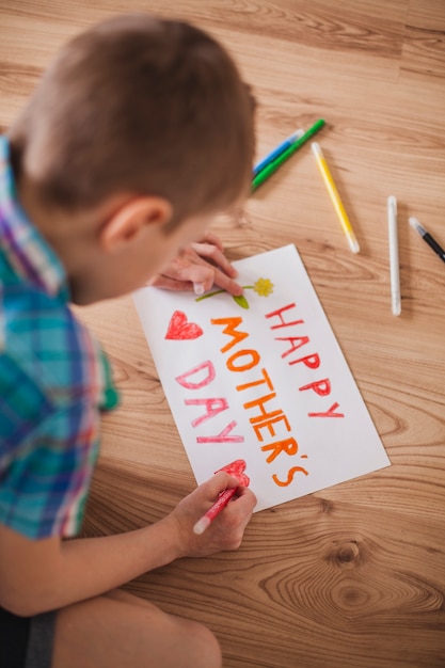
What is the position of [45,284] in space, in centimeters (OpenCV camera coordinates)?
(-12, -3, 44)

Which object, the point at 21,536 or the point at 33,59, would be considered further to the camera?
the point at 33,59

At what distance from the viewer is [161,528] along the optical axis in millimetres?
671

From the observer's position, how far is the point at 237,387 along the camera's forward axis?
76 cm

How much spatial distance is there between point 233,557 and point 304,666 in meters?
0.13

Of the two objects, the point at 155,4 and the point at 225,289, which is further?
the point at 155,4

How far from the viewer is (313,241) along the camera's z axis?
0.84 metres

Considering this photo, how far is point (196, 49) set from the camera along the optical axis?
1.39ft

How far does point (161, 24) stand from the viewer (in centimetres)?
43

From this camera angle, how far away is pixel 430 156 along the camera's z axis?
0.90 m

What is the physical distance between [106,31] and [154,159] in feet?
0.33

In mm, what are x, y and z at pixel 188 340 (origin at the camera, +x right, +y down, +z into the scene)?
(-42, 9, 777)

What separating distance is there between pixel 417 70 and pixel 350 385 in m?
0.52

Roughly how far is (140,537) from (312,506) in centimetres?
20

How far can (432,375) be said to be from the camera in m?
0.78

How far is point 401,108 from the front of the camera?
926 millimetres

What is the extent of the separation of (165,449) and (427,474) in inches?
12.2

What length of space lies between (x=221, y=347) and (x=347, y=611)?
0.33m

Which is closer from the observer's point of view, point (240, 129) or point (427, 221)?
point (240, 129)

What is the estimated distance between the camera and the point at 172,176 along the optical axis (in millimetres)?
425

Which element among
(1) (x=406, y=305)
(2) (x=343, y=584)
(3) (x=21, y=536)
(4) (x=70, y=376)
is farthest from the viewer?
(1) (x=406, y=305)

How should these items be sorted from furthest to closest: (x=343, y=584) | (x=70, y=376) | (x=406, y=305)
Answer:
(x=406, y=305)
(x=343, y=584)
(x=70, y=376)

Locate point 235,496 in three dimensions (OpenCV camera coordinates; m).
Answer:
(0.01, 0.18, 0.70)
